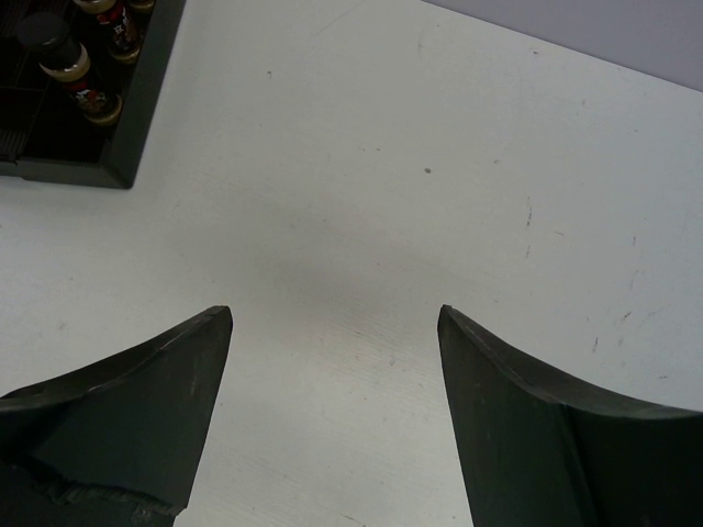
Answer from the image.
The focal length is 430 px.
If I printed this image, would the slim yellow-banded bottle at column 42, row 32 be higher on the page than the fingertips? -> Yes.
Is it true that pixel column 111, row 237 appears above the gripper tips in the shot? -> Yes.
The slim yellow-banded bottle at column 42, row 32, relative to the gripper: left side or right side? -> Left.
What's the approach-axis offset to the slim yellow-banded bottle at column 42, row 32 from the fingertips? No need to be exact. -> Approximately 0.29 m.
